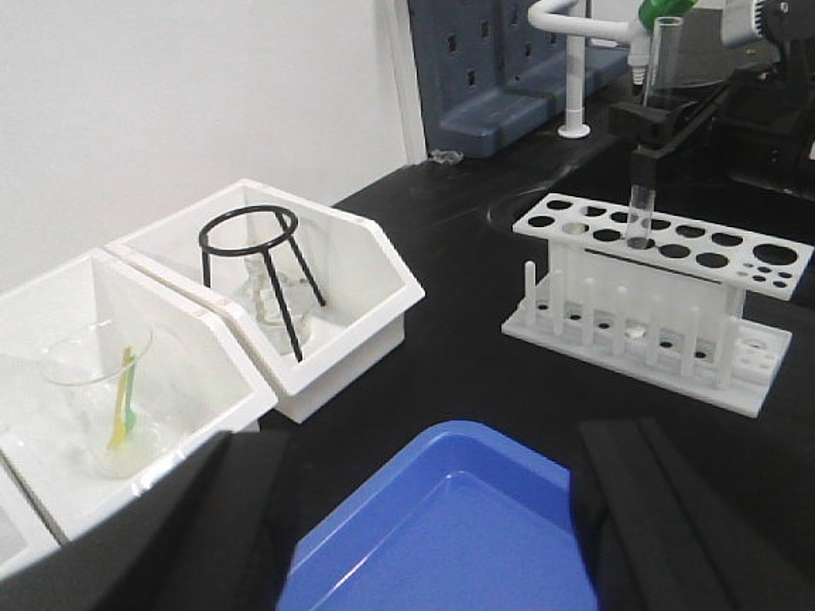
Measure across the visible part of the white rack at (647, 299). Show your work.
Real span ≈ 13.9 cm
Opposite edges: (629, 374), (668, 215)
Apparent span = √((668 − 629)² + (374 − 215)²) = 164 px
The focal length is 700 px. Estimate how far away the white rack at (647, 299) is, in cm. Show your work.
Distance = focal length × real span ÷ apparent span = 700 × 13.9 ÷ 164 = 59.3 cm
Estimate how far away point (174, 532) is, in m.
0.09
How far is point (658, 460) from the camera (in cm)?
10.8
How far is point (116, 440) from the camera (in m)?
0.54
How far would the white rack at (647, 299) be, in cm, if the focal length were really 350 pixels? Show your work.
Distance = focal length × real span ÷ apparent span = 350 × 13.9 ÷ 164 = 29.7 cm
